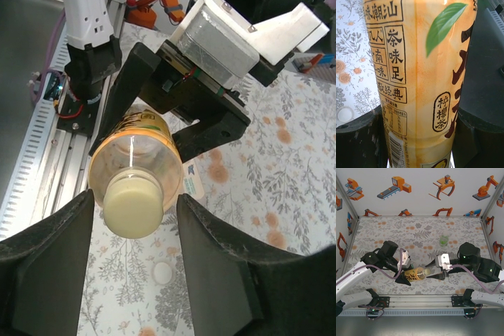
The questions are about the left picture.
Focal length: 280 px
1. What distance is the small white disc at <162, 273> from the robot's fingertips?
approx 37.3 cm
